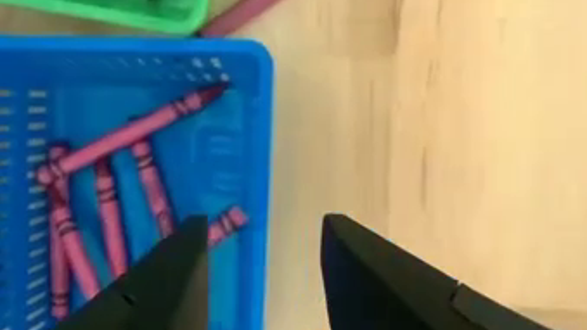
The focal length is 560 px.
Q1. Suppose the red crayon at pixel (231, 220) stays put and the pink crayon at pixel (104, 175) is blown toward it. Would the pink crayon at pixel (104, 175) drift to the right in the photo?
A1. yes

Q2. To set a block down between the pink crayon at pixel (104, 175) and the red crayon at pixel (231, 220) in the image, which side of the pink crayon at pixel (104, 175) should it go on, left or right?
A2. right

Q3. Nudging the magenta crayon at pixel (193, 102) so it sits nearer the image's vertical centre line means moving it which way, left or right?
A3. right

